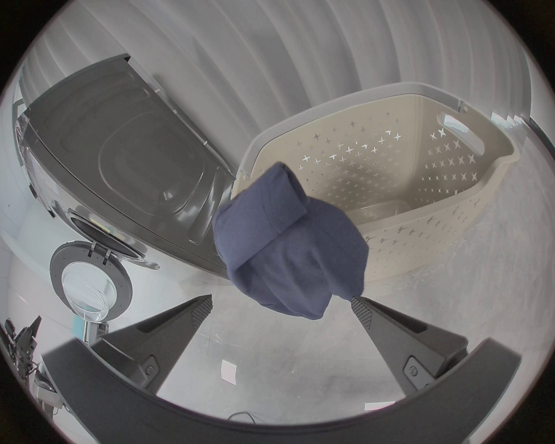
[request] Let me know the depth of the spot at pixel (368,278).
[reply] About 12.5 in.
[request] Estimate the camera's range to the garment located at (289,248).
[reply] About 4.2 in.
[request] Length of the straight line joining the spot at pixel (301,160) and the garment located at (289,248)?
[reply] About 11.3 in.
